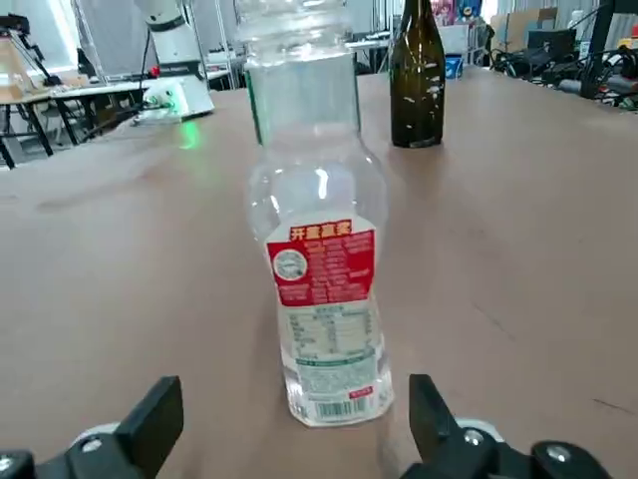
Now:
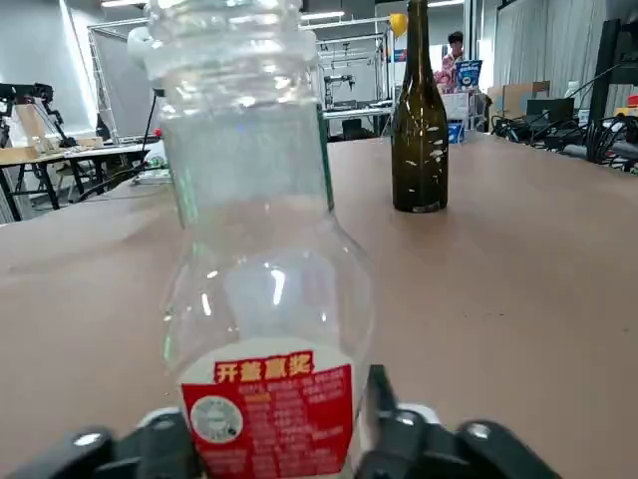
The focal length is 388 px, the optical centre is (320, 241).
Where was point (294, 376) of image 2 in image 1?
[340, 236]
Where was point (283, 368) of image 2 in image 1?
[333, 230]
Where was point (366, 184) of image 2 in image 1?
[364, 121]
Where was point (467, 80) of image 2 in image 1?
[468, 10]
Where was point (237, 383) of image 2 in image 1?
[304, 240]
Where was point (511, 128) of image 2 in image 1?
[510, 62]
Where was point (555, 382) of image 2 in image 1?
[520, 279]
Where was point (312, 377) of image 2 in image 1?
[350, 236]
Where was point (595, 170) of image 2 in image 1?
[585, 105]
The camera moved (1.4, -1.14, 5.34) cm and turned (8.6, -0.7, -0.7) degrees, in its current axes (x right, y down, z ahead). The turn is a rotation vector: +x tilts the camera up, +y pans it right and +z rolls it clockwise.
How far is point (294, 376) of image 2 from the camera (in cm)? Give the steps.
Same point in image 1: (340, 236)
Lens distortion: small
With the camera's turn undone = (340, 236) rotated by (-8.6, 0.7, 0.7) degrees = (345, 295)
Parallax in y = 295 - 376 = -81 px
Pixels from centre = 295 - 241 = 54 px
Depth = (focal length · move down - pixels from centre · move ahead) / parallax = (388 · (-1.14) - 54 · 5.34) / (-81) = (-442.32 - 288.36) / (-81) = -730.68 / (-81) = 9.0 cm
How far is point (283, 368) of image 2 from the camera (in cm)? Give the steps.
Same point in image 1: (333, 230)
Lens distortion: small
With the camera's turn undone = (333, 230) rotated by (-8.6, 0.7, 0.7) degrees = (338, 289)
Parallax in y = 289 - 368 = -79 px
Pixels from centre = 289 - 241 = 48 px
Depth = (focal length · move down - pixels from centre · move ahead) / parallax = (388 · (-1.14) - 48 · 5.34) / (-79) = (-442.32 - 256.32) / (-79) = -698.64 / (-79) = 8.8 cm
